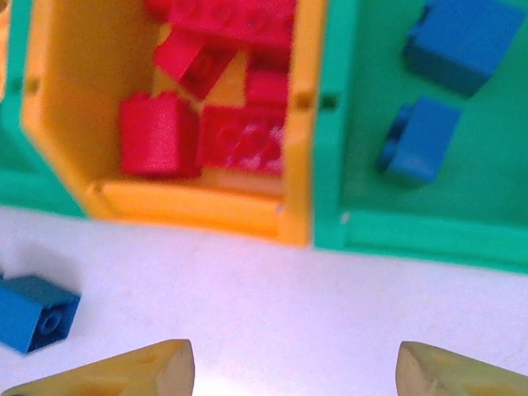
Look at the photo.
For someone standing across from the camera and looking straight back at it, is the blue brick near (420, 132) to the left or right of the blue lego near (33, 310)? Left.
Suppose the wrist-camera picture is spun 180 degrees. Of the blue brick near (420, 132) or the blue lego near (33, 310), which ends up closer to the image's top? The blue lego.
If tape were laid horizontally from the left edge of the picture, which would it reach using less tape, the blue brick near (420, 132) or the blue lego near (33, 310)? The blue lego.
